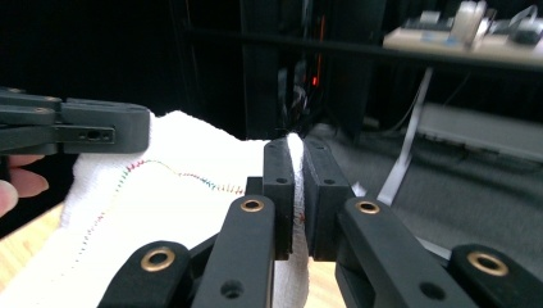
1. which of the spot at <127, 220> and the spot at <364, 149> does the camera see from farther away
the spot at <364, 149>
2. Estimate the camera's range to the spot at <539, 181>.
4.7 ft
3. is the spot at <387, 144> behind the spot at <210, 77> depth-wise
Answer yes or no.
yes
